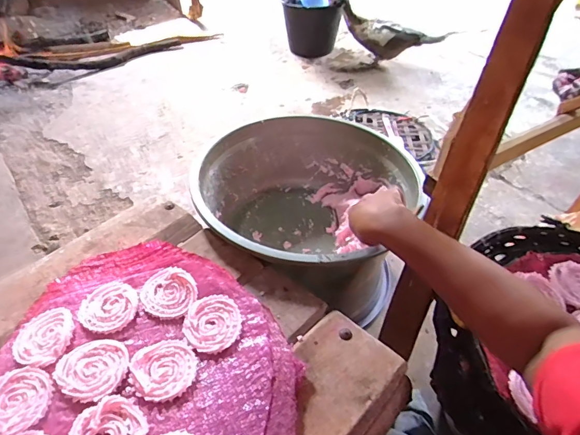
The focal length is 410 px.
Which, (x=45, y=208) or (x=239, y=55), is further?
(x=239, y=55)

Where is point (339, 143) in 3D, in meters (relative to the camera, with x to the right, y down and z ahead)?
(0.112, -0.168, 0.931)

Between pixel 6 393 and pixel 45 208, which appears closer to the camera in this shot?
pixel 6 393

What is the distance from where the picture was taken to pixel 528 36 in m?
0.41

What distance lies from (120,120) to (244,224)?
37.71 inches

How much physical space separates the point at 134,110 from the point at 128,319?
128.7 cm

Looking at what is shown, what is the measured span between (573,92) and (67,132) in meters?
1.95

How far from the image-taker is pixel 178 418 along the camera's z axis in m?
0.47

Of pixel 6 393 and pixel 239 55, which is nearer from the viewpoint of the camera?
pixel 6 393

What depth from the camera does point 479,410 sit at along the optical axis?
0.50m

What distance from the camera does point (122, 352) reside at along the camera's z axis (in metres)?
0.51

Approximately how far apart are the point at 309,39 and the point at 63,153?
124.7 cm

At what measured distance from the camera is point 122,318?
1.807ft

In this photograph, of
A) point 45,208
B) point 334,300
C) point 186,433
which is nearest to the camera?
point 186,433

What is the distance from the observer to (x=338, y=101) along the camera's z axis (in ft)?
5.54

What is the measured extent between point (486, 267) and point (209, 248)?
40.2cm

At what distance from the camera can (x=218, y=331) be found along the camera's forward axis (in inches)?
21.31

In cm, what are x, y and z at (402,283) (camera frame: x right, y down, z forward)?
(19.2, 11.3, 71.4)

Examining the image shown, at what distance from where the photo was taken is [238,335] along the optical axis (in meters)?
0.54

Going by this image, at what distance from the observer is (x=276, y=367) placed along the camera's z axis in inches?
19.87

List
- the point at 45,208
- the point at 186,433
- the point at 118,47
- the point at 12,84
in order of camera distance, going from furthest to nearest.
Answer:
the point at 118,47 > the point at 12,84 > the point at 45,208 > the point at 186,433

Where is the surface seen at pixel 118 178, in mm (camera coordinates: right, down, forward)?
(-557, -126, 1323)

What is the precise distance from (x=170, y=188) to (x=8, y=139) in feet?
2.45
